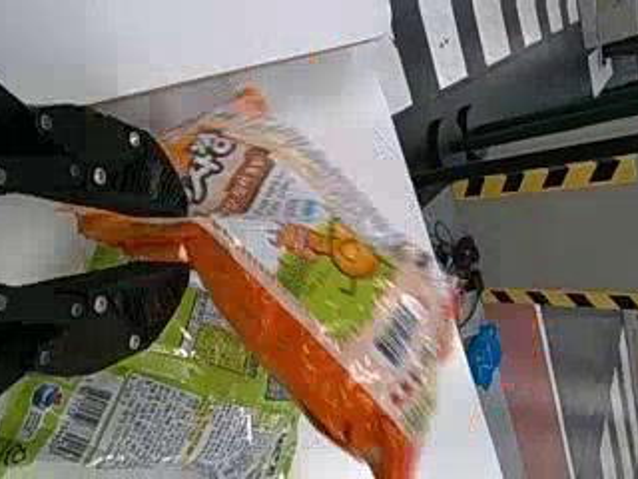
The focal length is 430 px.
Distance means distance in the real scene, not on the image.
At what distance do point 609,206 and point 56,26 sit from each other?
2131 mm

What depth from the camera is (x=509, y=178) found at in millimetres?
2060

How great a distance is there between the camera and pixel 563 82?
4.23 meters

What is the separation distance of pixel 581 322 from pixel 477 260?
2.77 metres

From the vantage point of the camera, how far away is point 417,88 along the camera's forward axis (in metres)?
2.05

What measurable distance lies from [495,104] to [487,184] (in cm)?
95.3

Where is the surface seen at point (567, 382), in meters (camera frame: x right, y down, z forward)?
(2.208, 1.269, 3.803)

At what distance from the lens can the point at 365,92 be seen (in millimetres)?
461

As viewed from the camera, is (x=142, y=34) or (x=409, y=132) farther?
(x=409, y=132)

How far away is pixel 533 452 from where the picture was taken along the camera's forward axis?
3056mm

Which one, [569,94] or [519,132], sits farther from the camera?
[569,94]

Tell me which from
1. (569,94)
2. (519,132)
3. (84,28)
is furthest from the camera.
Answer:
(569,94)

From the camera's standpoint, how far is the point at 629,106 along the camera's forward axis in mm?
1669

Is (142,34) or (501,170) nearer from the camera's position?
(142,34)

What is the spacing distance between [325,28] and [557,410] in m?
4.03

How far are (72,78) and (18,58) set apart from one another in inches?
0.96

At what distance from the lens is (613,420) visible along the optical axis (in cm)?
531.8

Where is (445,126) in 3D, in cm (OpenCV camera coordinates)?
(63.9, -56.9, 217.0)

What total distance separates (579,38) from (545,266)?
13.802 ft

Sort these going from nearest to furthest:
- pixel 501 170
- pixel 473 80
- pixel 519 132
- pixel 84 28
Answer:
1. pixel 84 28
2. pixel 501 170
3. pixel 519 132
4. pixel 473 80

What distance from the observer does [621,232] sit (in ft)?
6.07

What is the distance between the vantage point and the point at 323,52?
39.4 centimetres

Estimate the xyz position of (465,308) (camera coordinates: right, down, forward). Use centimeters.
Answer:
(73.6, 34.5, 216.3)
